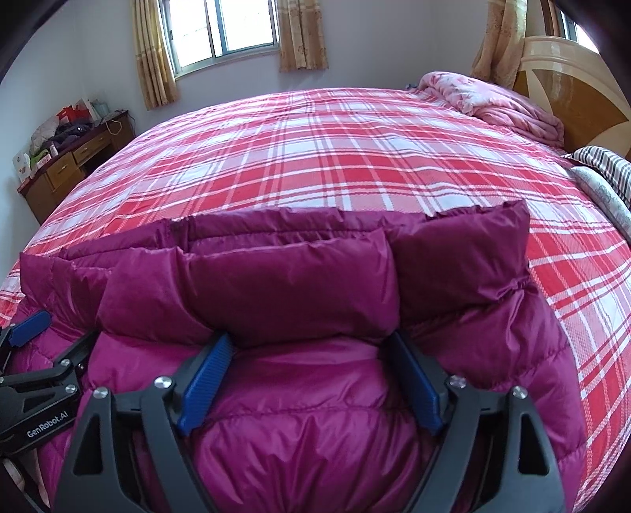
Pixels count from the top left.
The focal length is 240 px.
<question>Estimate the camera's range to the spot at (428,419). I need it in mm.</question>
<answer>62</answer>
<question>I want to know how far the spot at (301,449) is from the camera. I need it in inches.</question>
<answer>2.7</answer>
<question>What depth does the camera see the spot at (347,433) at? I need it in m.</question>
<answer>0.074</answer>
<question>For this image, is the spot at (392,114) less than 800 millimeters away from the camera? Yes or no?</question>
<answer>yes</answer>
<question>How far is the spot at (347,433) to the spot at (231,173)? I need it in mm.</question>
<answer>309</answer>
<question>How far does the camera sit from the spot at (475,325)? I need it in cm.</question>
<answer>8.7</answer>
